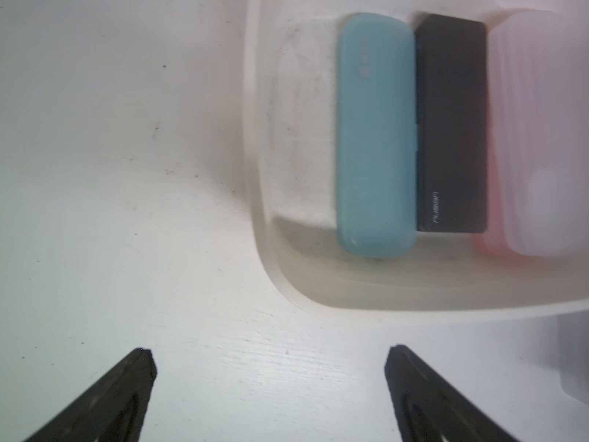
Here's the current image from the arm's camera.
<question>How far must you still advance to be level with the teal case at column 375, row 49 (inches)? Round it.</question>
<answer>9in.</answer>
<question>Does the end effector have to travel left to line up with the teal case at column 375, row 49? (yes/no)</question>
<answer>No.</answer>
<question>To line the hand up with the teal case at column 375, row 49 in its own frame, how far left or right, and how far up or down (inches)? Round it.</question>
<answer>Right 4in, up 5in.</answer>
